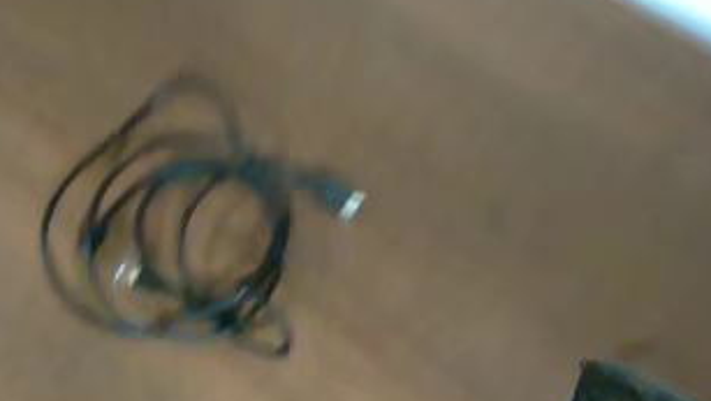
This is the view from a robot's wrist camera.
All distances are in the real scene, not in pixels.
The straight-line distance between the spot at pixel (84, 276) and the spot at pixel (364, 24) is 0.322m.
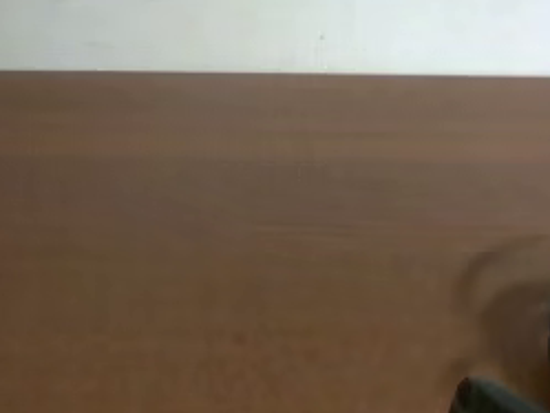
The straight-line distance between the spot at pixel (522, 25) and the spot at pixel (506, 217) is 0.244m.
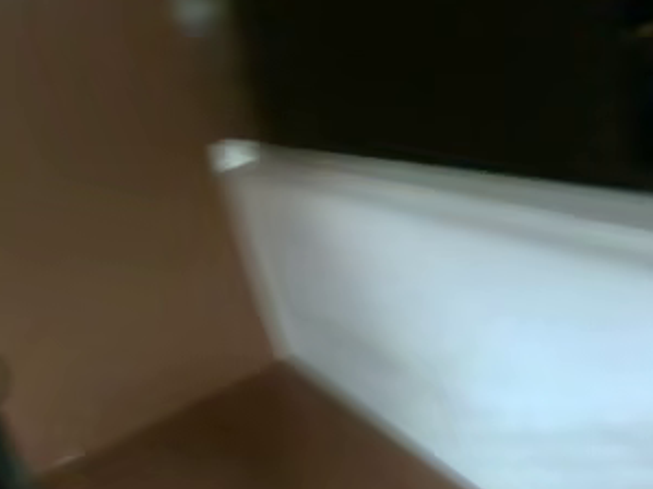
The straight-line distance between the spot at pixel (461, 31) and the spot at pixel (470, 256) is 0.508m.
